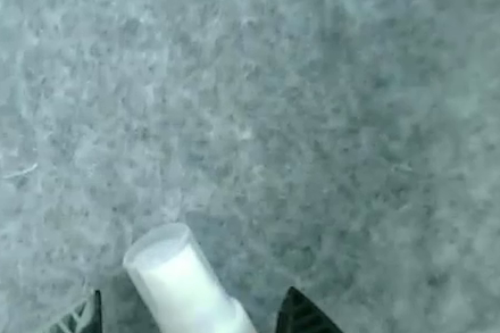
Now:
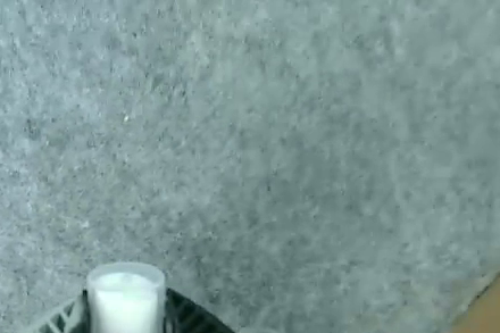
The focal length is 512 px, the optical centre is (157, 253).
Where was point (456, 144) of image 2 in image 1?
out of view
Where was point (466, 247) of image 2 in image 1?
out of view
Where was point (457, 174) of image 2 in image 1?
out of view
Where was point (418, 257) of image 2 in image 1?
out of view
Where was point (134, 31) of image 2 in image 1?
out of view
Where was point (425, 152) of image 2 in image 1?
out of view
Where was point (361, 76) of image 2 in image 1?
out of view
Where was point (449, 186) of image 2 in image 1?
out of view
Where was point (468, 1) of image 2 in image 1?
out of view
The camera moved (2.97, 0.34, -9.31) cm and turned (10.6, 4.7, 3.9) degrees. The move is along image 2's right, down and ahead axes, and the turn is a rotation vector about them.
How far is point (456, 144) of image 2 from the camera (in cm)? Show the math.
Match in image 1: out of view, so can't triangulate
Estimated depth: about 22.3 cm
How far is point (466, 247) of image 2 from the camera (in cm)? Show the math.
Match in image 1: out of view, so can't triangulate
Estimated depth: about 23.5 cm
